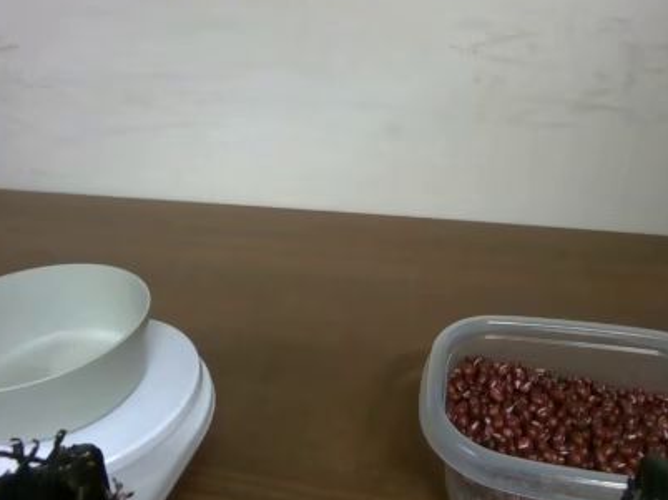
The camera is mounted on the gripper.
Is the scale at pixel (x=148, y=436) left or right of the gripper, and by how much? Left by 11.8 cm.
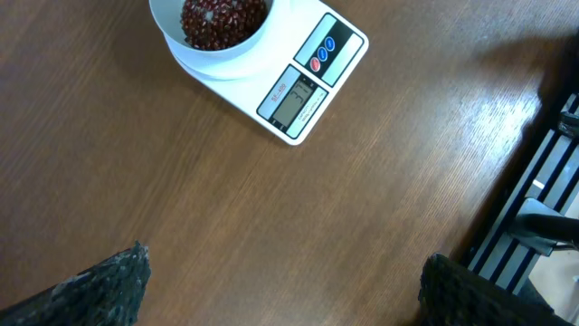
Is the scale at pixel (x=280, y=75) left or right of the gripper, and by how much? Left by 1.0 cm.
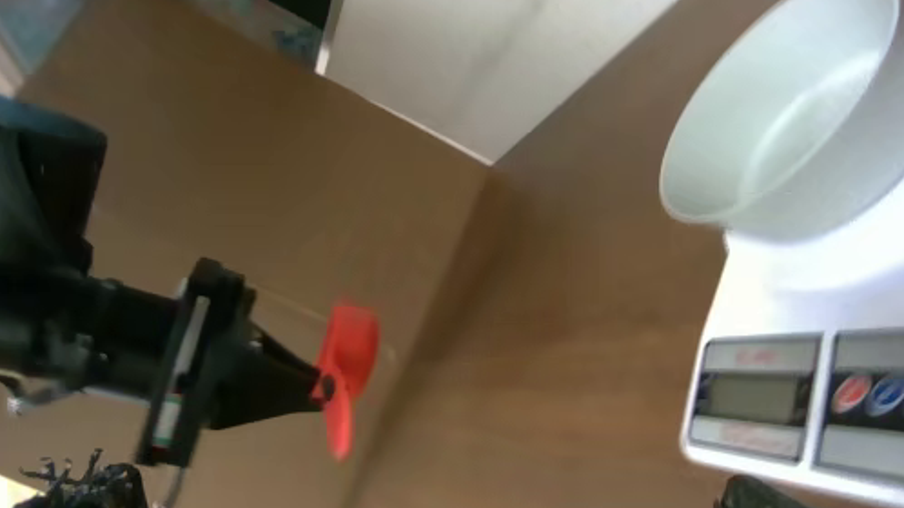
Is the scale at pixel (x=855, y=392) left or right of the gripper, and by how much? Right by 16.2 cm.
